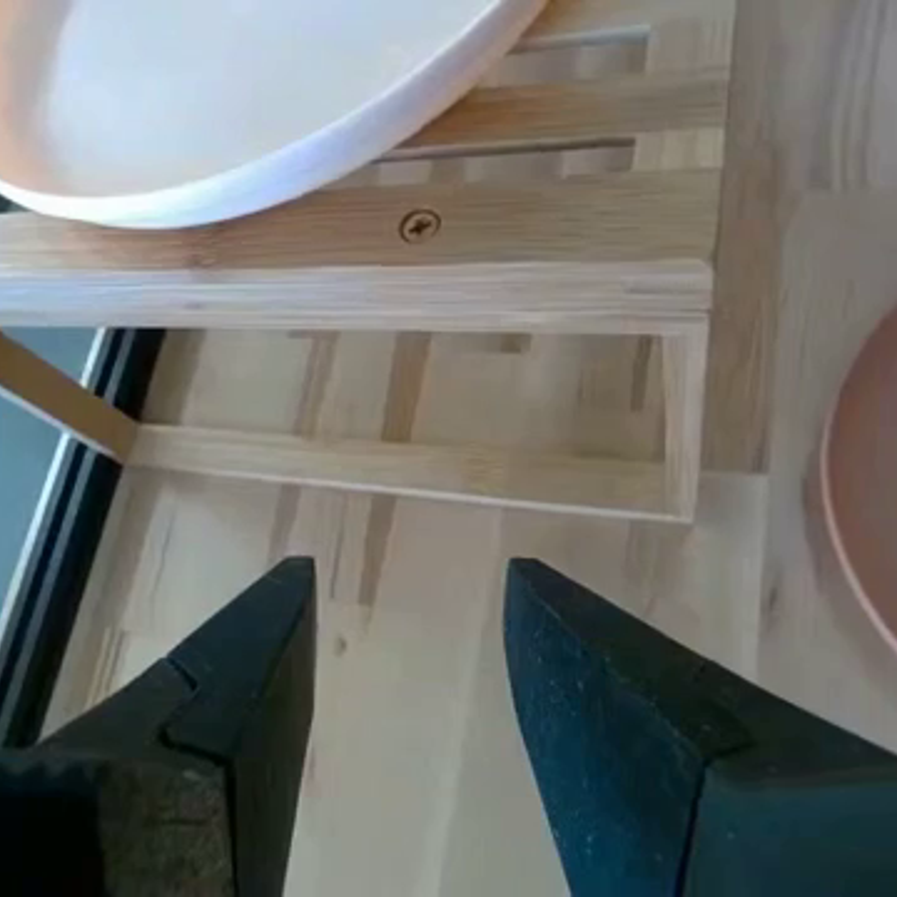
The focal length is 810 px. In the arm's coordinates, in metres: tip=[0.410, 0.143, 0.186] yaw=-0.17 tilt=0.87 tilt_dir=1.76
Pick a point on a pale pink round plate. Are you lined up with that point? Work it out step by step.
Pale pink round plate: at (193, 90)
Where the gripper would land if lowered straight down: (604, 743)
Offset right in the image ~ -0.060 m
Offset up in the image ~ 0.143 m
Image right, in the arm's axes = (cos(yaw), sin(yaw)) = (cos(-0.17), sin(-0.17)) = (0.986, -0.169)
Image up, in the arm's axes = (-sin(yaw), cos(yaw)) = (0.169, 0.986)
Move = offset right * image right + offset up * image up = -0.060 * (0.986, -0.169) + 0.143 * (0.169, 0.986) = (-0.035, 0.151) m
New position = tip + move = (0.410, 0.143) + (-0.035, 0.151) = (0.375, 0.294) m
Length of the move = sqrt((-0.035)**2 + 0.151**2) = 0.155 m
Lined up (within 0.02 m)? 0.155 >= 0.02, so no
